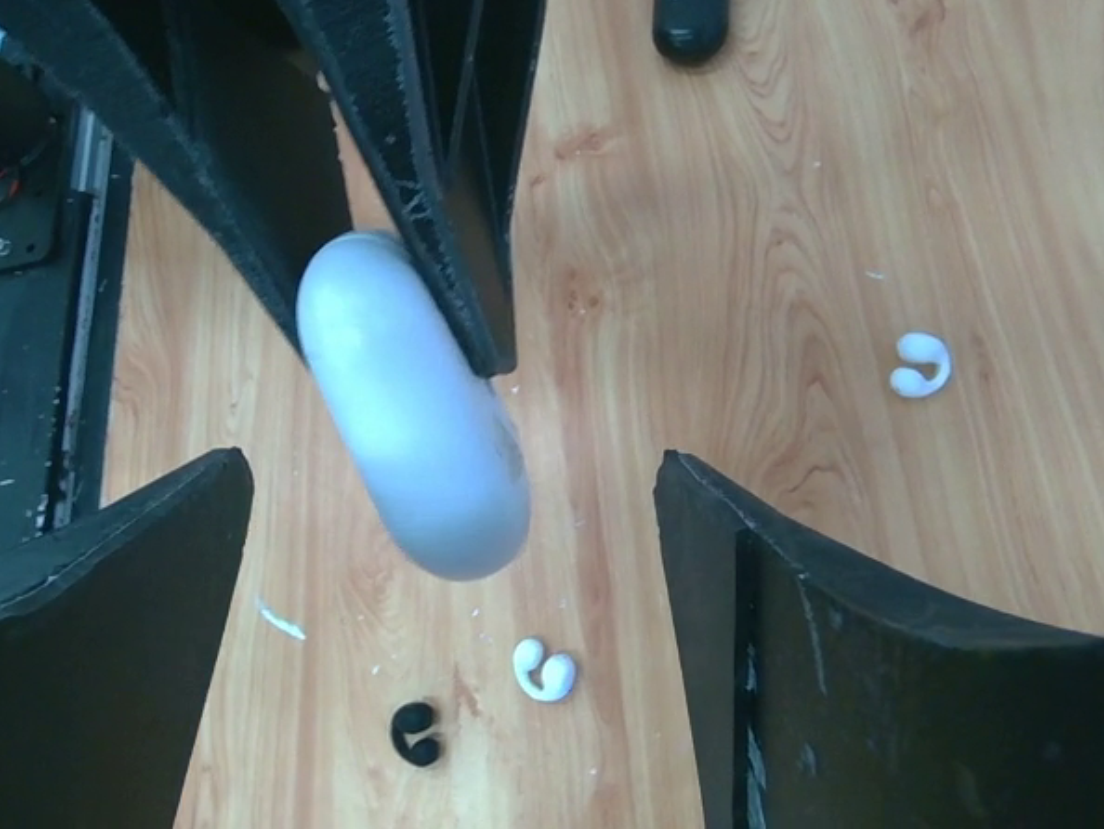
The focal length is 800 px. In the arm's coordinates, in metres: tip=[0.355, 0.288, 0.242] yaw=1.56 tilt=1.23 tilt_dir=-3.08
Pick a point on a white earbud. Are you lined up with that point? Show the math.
White earbud: at (924, 350)
Where the gripper would land if lowered straight down: (443, 474)
Gap right in the picture: about 0.157 m
Gap up in the picture: about 0.093 m
Picture right, in the arm's axes = (cos(yaw), sin(yaw)) = (cos(1.56), sin(1.56)) = (0.011, 1.000)
Picture up, in the arm's axes = (-sin(yaw), cos(yaw)) = (-1.000, 0.011)
Move = gap right * picture right + gap up * picture up = 0.157 * (0.011, 1.000) + 0.093 * (-1.000, 0.011) = (-0.091, 0.158) m
New position = tip + move = (0.355, 0.288) + (-0.091, 0.158) = (0.264, 0.446) m
Length of the move = sqrt((-0.091)^2 + 0.158^2) = 0.182 m
Lined up (within 0.02 m)? 0.182 >= 0.02, so no
